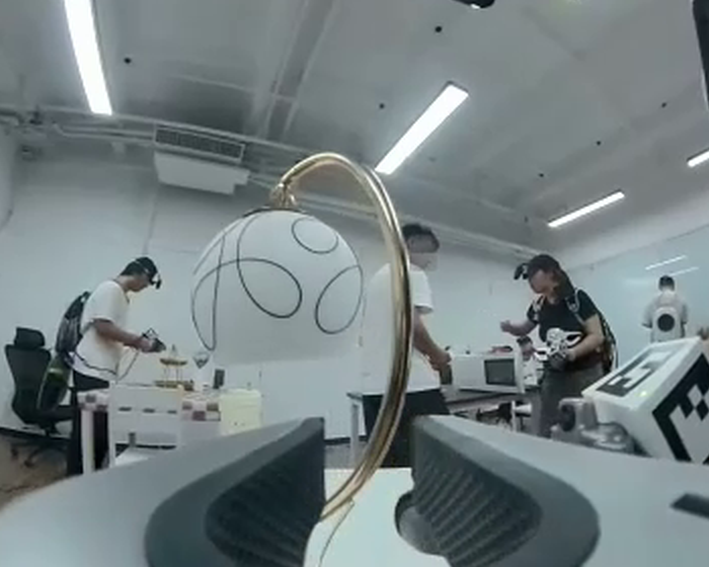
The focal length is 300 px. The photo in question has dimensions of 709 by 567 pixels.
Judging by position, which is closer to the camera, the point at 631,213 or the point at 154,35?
the point at 154,35

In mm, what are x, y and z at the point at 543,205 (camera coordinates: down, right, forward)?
(-1416, 3414, 4908)

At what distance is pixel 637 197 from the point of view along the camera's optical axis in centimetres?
379.9

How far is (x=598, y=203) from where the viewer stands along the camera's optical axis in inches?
132.11

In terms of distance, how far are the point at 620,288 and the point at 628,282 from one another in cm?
16.5

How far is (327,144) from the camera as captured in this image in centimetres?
359.1

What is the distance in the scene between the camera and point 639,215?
3778 millimetres

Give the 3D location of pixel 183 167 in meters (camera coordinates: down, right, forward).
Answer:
(-1.135, -1.692, 2.736)

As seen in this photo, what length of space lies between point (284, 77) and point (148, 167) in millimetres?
1830

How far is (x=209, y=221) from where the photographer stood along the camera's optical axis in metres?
3.233

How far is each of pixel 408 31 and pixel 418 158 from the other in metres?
1.880

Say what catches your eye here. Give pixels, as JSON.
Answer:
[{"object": "white globe shade", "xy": [278, 288]}]

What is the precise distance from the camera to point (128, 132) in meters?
2.495

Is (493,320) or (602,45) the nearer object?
(602,45)

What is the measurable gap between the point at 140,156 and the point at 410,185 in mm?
3529

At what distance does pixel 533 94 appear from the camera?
2.724 meters

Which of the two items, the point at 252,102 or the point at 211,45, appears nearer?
the point at 211,45

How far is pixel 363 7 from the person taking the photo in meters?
1.926
